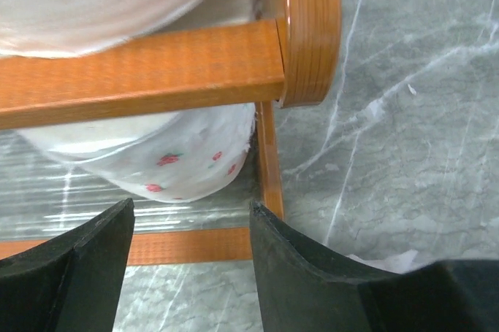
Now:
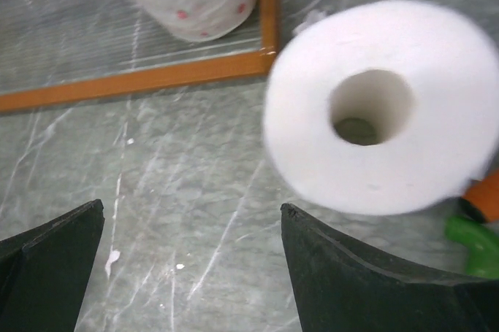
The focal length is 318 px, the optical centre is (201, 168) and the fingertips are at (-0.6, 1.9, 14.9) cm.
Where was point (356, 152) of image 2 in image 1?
out of view
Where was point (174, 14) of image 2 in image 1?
[141, 186]
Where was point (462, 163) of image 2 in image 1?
out of view
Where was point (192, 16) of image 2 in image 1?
[170, 189]
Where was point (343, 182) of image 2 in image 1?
out of view
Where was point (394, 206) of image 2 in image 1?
out of view
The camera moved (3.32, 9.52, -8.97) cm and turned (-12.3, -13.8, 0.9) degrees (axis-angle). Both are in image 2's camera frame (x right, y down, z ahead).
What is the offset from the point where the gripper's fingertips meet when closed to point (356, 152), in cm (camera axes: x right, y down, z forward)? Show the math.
Match in image 1: out of view, so can't triangulate
Depth by eye ≈ 15.9 cm
Right of the camera = (x − centre x) × depth / focal length = (356 − 201) × 15.9 / 318 = 7.8 cm
Down from the camera = (y − centre y) × depth / focal length = (152 − 168) × 15.9 / 318 = -0.8 cm
Offset = (right, down, depth) − fingertips = (7.8, -0.8, 15.9) − (-0.6, 1.9, 14.9) = (8.4, -2.7, 1.0) cm
Would the fingertips close on that exact spot? no
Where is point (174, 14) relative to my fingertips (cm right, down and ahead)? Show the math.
Match in image 1: (141, 186)
Lens distortion: small
With the camera's turn undone = (141, 186) rotated by (12.3, 13.8, -0.9) degrees = (218, 118)
Shift in y = 118 − 14 = 104 px
Pixels from centre = 118 − 168 = -50 px
Depth = (focal length × move down − pixels from centre × move ahead) / shift = (318 × 9.52 − (-50) × (-8.97)) / 104 = (3027.36 − 448.5) / 104 = 2578.86 / 104 = 24.8 cm
Right of the camera = (x − centre x) × depth / focal length = (174 − 201) × 24.8 / 318 = -2.1 cm
Down from the camera = (y − centre y) × depth / focal length = (14 − 168) × 24.8 / 318 = -12.0 cm
Offset = (right, down, depth) − fingertips = (-2.1, -12.0, 24.8) − (-0.6, 1.9, 14.9) = (-1.5, -13.9, 9.9) cm
Would the fingertips close on that exact spot? no
